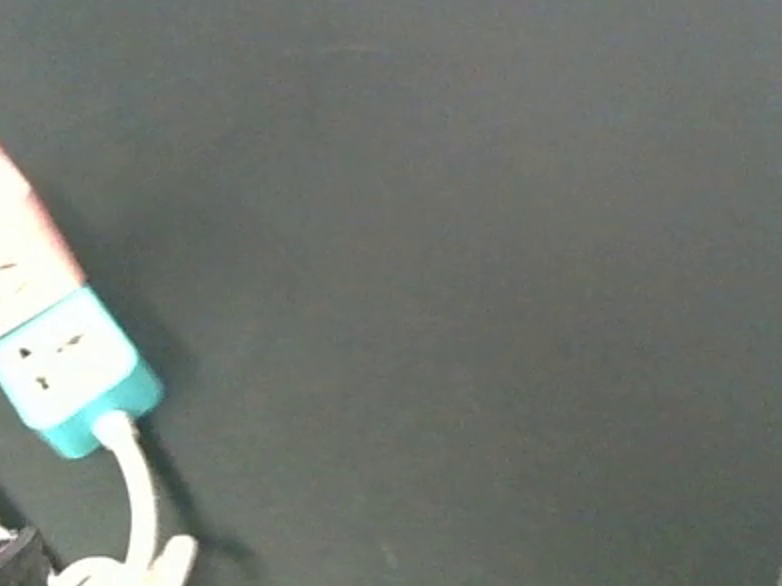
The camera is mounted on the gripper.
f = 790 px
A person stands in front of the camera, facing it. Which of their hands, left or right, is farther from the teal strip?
Left
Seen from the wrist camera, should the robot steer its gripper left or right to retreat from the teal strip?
Right
